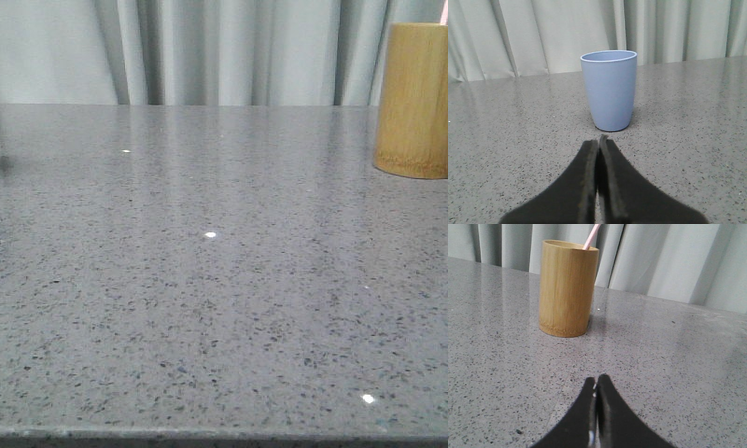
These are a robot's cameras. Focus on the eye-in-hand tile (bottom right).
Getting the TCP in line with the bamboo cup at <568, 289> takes 0.042m to the left and 0.014m up.
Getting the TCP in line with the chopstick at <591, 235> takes 0.012m to the left and 0.083m up.
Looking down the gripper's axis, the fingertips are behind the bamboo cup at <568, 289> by 0.213m.
